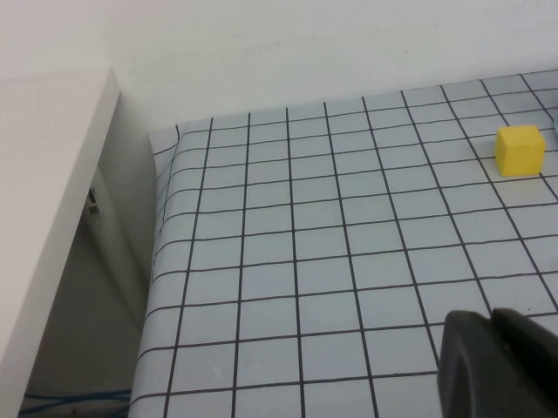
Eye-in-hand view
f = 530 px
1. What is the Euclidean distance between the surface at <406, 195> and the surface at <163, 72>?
346 millimeters.
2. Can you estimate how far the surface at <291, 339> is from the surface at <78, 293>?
592 millimeters.
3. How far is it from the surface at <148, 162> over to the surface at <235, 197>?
245 millimeters.
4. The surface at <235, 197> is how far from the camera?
572 millimeters.
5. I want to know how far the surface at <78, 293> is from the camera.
897 millimeters.
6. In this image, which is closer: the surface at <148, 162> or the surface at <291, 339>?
The surface at <291, 339>.
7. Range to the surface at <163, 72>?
672 millimeters.
